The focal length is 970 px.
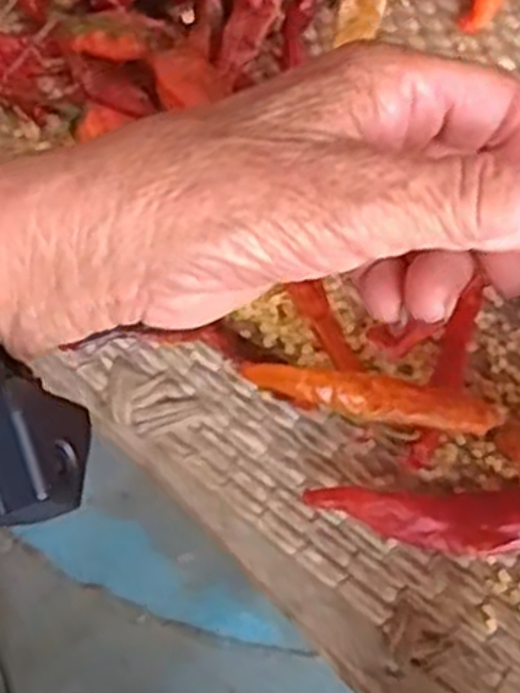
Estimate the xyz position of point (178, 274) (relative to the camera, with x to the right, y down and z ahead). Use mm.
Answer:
(-19, -17, 222)

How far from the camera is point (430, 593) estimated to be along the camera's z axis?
312 mm

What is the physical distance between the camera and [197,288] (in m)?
0.23

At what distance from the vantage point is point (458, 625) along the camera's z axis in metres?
0.31

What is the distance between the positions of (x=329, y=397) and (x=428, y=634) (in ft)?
0.26

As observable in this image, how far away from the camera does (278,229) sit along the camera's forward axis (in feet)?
0.69

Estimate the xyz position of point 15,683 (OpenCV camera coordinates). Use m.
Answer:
(-0.168, 0.229, 0.688)

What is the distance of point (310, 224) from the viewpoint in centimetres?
21.1

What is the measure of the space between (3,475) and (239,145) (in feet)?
0.31

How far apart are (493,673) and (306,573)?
63 millimetres

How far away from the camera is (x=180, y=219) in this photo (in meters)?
0.21

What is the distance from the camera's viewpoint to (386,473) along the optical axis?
0.33m

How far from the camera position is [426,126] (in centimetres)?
23.8

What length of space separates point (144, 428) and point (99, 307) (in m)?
0.09

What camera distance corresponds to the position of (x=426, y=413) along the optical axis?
312 millimetres

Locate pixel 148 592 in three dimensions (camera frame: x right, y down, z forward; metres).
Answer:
(-0.080, 0.173, 0.710)
